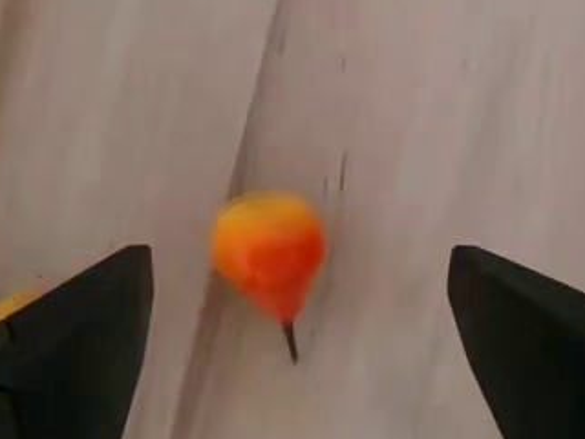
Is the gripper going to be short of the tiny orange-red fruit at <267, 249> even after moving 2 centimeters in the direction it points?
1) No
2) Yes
2)
